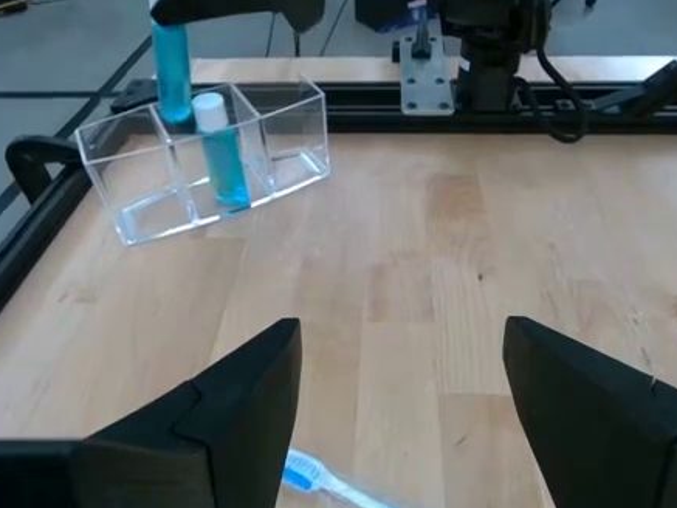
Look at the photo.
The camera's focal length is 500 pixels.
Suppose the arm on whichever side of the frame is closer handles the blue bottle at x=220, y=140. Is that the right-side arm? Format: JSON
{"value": "no"}
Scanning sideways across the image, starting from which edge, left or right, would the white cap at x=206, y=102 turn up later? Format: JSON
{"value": "right"}
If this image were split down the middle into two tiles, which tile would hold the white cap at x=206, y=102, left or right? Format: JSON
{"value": "left"}
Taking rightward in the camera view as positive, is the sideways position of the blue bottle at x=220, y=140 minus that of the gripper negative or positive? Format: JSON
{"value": "negative"}
